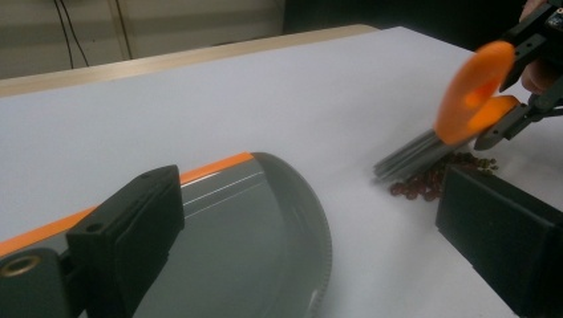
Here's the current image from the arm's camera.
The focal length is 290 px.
Question: Please report the distance between the lens and point (226, 220).
Answer: Estimated at 7.8 inches.

Question: Please report the distance between the lens and point (31, 149).
Answer: Estimated at 9.3 inches.

Question: Please report the distance between the lens and point (71, 117).
Answer: Estimated at 10.8 inches.

Question: Please report the distance between the lens and point (356, 243).
Answer: Estimated at 7.8 inches.

Question: Please report the distance between the lens and point (298, 151).
Answer: Estimated at 10.6 inches.

